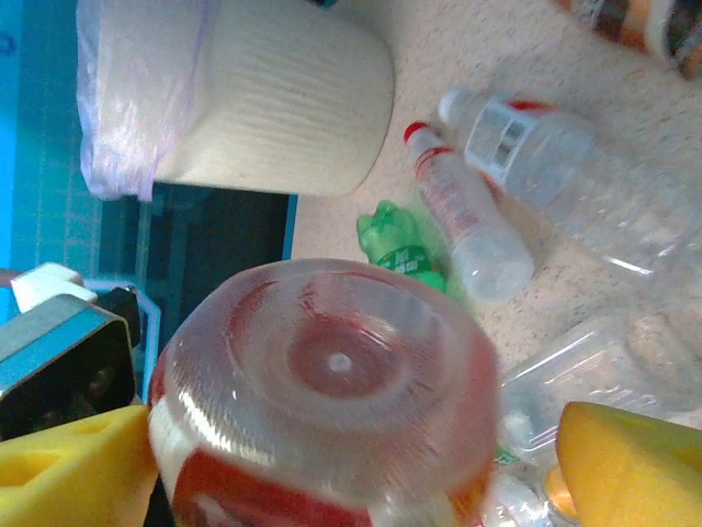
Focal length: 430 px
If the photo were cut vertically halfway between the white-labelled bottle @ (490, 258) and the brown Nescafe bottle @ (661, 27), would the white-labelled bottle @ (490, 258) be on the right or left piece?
Left
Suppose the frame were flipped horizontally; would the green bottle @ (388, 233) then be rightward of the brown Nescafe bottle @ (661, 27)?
Yes
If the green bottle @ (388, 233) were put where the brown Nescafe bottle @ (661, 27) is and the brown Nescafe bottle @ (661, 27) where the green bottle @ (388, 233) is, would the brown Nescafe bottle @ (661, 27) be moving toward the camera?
No
